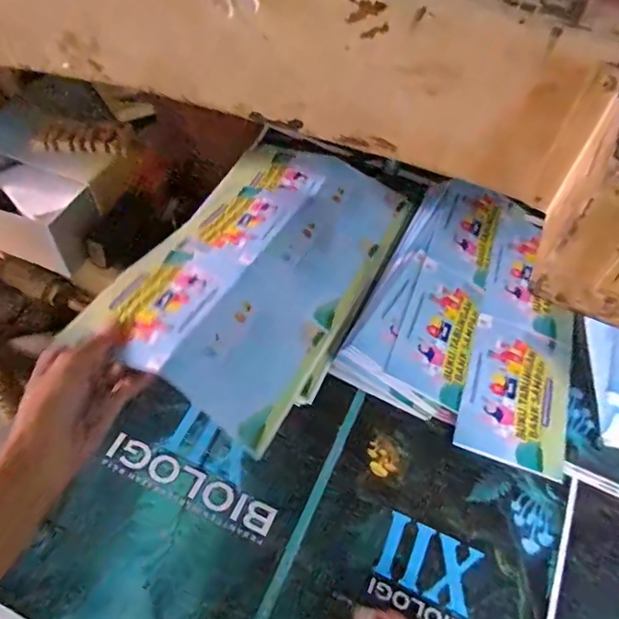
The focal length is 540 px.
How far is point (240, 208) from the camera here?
61.3 centimetres

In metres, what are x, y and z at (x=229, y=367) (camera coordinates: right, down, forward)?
(-0.067, 0.049, 0.455)

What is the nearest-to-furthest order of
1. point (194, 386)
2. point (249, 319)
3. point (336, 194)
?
1. point (194, 386)
2. point (249, 319)
3. point (336, 194)

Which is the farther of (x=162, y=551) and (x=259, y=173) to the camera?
(x=259, y=173)

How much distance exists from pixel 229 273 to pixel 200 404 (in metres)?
0.14

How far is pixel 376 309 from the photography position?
0.56 metres

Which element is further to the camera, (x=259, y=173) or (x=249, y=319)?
(x=259, y=173)

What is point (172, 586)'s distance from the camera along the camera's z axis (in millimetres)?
443

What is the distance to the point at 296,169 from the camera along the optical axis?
67.2 cm

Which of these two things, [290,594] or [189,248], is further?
[189,248]

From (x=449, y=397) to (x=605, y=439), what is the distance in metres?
0.15

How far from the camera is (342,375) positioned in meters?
0.54

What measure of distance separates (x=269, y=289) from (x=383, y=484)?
212 mm

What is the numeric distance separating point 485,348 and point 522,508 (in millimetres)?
160

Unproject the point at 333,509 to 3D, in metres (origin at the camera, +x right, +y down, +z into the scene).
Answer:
(0.021, 0.179, 0.484)

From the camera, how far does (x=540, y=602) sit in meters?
0.45

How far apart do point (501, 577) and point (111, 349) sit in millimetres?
381

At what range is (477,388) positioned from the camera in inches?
21.52

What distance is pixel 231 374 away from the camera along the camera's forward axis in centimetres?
45.3

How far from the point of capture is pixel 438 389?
0.54 m

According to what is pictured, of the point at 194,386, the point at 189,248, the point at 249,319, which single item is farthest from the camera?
the point at 189,248

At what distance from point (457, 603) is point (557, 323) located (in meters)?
0.32

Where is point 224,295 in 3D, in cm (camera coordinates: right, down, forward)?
(-7.7, -1.3, 49.1)
